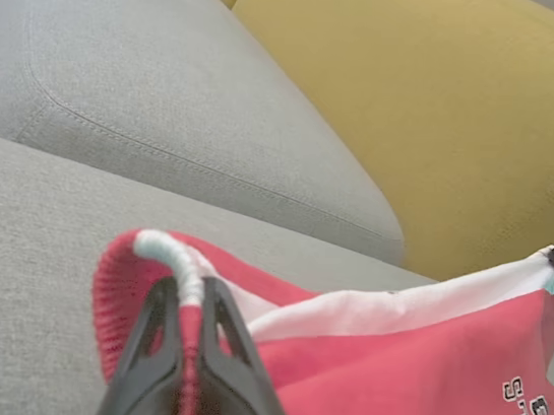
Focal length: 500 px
### ok so the yellow backrest located at [451, 90] and the surface at [553, 100], which one is further away from the camera in this shot
the yellow backrest located at [451, 90]

### distance from camera to the surface at [549, 15]? Roughly is fine. Spell it out.
eighty-one centimetres

### What distance is the surface at [225, 99] from the camera at? Roughly is fine. Spell it out.
sixty centimetres

